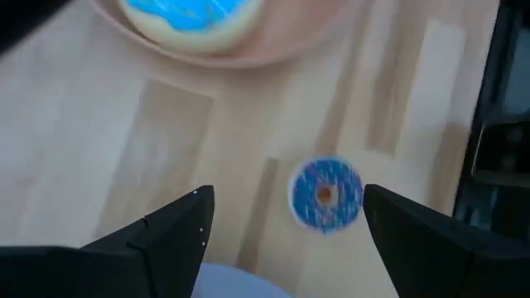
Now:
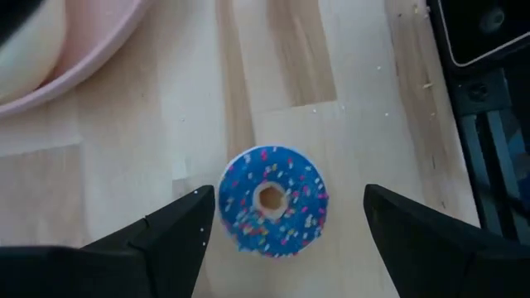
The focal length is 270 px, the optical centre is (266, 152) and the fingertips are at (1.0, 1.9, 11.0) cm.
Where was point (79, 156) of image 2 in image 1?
[211, 110]
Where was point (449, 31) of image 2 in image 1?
[477, 153]
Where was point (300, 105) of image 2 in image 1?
[370, 148]
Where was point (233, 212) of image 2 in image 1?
[299, 193]
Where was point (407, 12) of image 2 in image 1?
[458, 127]
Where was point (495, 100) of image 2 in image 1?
[482, 204]
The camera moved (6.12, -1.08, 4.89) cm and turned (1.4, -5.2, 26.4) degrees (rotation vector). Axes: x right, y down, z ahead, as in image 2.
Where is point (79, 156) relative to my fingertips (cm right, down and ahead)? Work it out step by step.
In image 1: (211, 110)
Lens distortion: small
Without the rotation = (211, 110) rotated by (-1.4, 5.2, -26.4) degrees = (224, 140)
Parallax in x = 224 - 79 = 145 px
Pixels from centre = 224 - 266 = -42 px
Depth = (focal length * move right - pixels from centre * move ahead) / parallax = (270 * 6.12 - (-42) * 4.89) / 145 = (1652.4 - (-205.38)) / 145 = 1857.78 / 145 = 12.8 cm
Right of the camera = (x - centre x) * depth / focal length = (79 - 266) * 12.8 / 270 = -8.9 cm
Down from the camera = (y - centre y) * depth / focal length = (156 - 152) * 12.8 / 270 = 0.2 cm
Offset = (right, down, depth) - fingertips = (-8.9, 0.2, 12.8) - (1.0, 1.9, 11.0) = (-9.9, -1.7, 1.8) cm
Would the fingertips close on that exact spot? no
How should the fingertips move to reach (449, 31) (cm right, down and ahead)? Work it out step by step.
In image 1: (477, 153)
Lens distortion: small
Without the rotation = (477, 153) rotated by (-1.4, 5.2, -26.4) degrees = (495, 53)
Parallax in x = 495 - 449 = 46 px
Pixels from centre = 495 - 266 = 229 px
Depth = (focal length * move right - pixels from centre * move ahead) / parallax = (270 * 6.12 - 229 * 4.89) / 46 = (1652.4 - 1119.81) / 46 = 532.59 / 46 = 11.6 cm
Right of the camera = (x - centre x) * depth / focal length = (449 - 266) * 11.6 / 270 = 7.9 cm
Down from the camera = (y - centre y) * depth / focal length = (31 - 152) * 11.6 / 270 = -5.2 cm
Offset = (right, down, depth) - fingertips = (7.9, -5.2, 11.6) - (1.0, 1.9, 11.0) = (6.9, -7.1, 0.6) cm
Would the fingertips close on that exact spot? no
